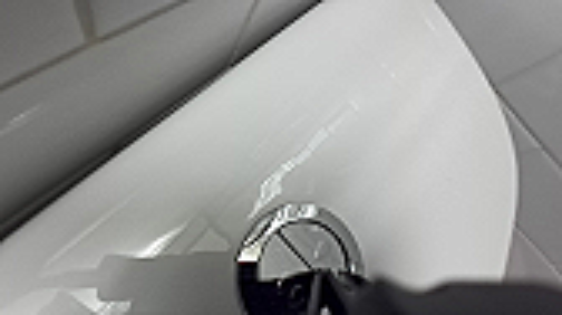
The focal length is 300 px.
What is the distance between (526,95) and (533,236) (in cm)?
18.9

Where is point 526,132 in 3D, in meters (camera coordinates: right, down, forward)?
(0.252, -0.034, 0.300)

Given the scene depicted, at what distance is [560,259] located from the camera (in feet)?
1.181

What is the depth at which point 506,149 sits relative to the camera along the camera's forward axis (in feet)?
0.774

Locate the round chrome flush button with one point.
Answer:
[299, 249]

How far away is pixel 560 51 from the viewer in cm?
24.9

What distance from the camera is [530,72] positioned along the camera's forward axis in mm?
270

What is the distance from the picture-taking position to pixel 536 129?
0.293m

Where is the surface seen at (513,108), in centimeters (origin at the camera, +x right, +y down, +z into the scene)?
(23.5, -5.7, 29.6)

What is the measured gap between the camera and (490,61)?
286mm

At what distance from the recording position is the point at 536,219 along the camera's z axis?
34.7cm

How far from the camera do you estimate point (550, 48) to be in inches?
9.91
